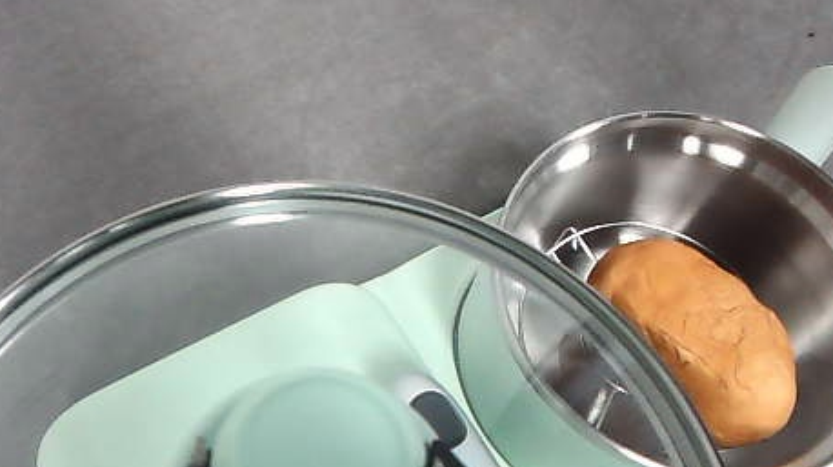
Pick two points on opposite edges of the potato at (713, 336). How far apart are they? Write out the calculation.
Physical span ≈ 8.7 cm
Opposite edges: (639, 241), (783, 426)
Span in pixels = √((783 − 639)² + (426 − 241)²) = 234 px
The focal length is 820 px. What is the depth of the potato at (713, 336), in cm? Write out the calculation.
Distance from the camera = focal length × physical span / span in pixels = 820 × 8.7 / 234 = 30.5 cm
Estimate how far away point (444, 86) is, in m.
0.53
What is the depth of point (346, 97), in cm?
51.9
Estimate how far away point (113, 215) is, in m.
0.48
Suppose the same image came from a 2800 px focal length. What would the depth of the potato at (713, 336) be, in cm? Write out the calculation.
Distance from the camera = focal length × physical span / span in pixels = 2800 × 8.7 / 234 = 104.1 cm
